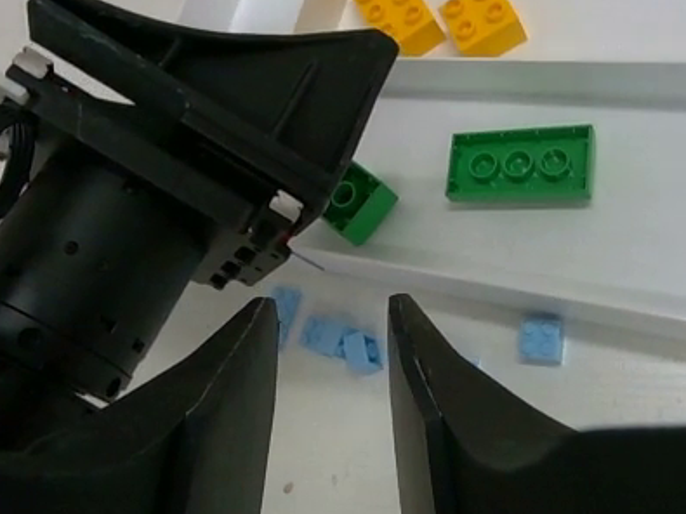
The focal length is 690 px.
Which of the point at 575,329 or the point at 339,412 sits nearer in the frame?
the point at 575,329

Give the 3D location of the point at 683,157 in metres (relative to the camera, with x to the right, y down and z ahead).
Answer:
(0.142, -0.042, 0.280)

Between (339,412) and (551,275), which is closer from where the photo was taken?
(551,275)

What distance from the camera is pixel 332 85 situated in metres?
0.22

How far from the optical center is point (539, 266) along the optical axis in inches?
11.66

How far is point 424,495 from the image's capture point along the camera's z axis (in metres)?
0.07

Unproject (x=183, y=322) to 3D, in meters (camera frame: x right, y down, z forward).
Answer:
(-0.089, 0.036, 0.388)

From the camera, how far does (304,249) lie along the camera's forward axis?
313 millimetres

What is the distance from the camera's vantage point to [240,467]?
105 mm

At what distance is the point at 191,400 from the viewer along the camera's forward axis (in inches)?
3.56

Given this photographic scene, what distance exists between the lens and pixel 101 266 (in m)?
0.18

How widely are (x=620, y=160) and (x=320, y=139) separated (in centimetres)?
15.0

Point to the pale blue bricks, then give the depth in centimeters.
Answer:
(349, 346), 31.5 centimeters

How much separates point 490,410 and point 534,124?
0.838 feet

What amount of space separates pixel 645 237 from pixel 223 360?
22.5 centimetres

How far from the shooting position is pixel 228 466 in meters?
0.10

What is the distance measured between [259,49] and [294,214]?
5.7 centimetres

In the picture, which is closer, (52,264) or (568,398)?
(52,264)
